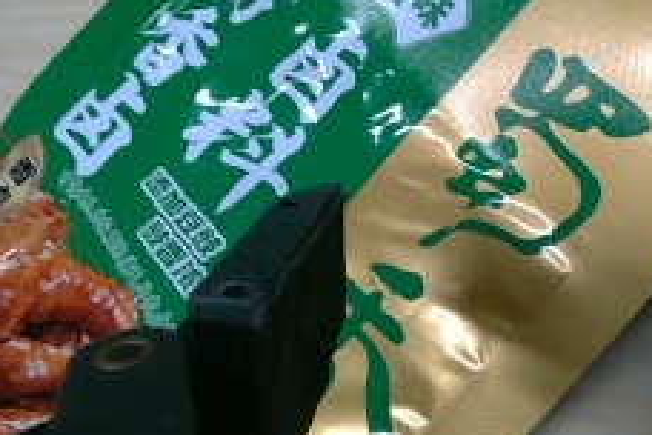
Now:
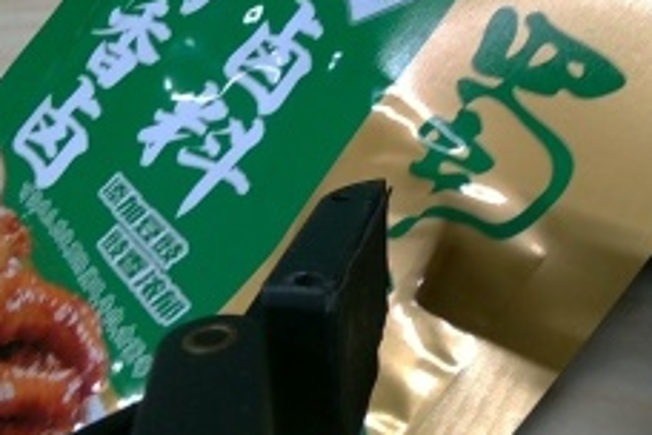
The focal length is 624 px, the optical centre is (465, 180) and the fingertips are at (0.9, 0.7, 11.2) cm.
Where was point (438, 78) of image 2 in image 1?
[478, 105]
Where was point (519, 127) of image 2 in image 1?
[551, 155]
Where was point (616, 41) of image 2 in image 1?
[645, 90]
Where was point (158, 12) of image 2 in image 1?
[207, 19]
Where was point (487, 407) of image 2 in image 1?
[508, 405]
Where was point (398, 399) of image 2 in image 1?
[424, 394]
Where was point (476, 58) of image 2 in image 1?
[514, 91]
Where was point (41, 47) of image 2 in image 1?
[87, 41]
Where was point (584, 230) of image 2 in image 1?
[608, 250]
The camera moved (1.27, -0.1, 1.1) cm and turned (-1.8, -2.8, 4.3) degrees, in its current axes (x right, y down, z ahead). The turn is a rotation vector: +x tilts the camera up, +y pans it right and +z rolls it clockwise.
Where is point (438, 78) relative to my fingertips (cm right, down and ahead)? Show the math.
In image 1: (478, 105)
Lens distortion: small
Without the rotation = (478, 105) rotated by (1.8, 2.8, -4.3) degrees = (502, 83)
Parallax in x = 502 - 438 = 64 px
Pixels from centre = 502 - 465 = 37 px
Depth = (focal length × move right - pixels from centre × move ahead) / parallax = (624 × 1.27 - 37 × 1.1) / 64 = (792.48 - 40.7) / 64 = 751.78 / 64 = 11.7 cm
Right of the camera = (x - centre x) × depth / focal length = (438 - 465) × 11.7 / 624 = -0.5 cm
Down from the camera = (y - centre y) × depth / focal length = (78 - 180) × 11.7 / 624 = -1.9 cm
From the fingertips = (right, down, depth) - fingertips = (-0.5, -1.9, 11.7) - (0.9, 0.7, 11.2) = (-1.4, -2.6, 0.5) cm
If I closed now, would that point be between the fingertips? no
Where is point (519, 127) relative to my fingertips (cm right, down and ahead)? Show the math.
In image 1: (551, 155)
Lens distortion: small
Without the rotation = (551, 155) rotated by (1.8, 2.8, -4.3) degrees = (580, 127)
Parallax in x = 580 - 519 = 61 px
Pixels from centre = 580 - 465 = 115 px
Depth = (focal length × move right - pixels from centre × move ahead) / parallax = (624 × 1.27 - 115 × 1.1) / 61 = (792.48 - 126.5) / 61 = 665.98 / 61 = 10.9 cm
Right of the camera = (x - centre x) × depth / focal length = (519 - 465) × 10.9 / 624 = 0.9 cm
Down from the camera = (y - centre y) × depth / focal length = (127 - 180) × 10.9 / 624 = -0.9 cm
From the fingertips = (right, down, depth) - fingertips = (0.9, -0.9, 10.9) - (0.9, 0.7, 11.2) = (0.0, -1.6, -0.3) cm
If I closed now, would that point be between the fingertips? maybe
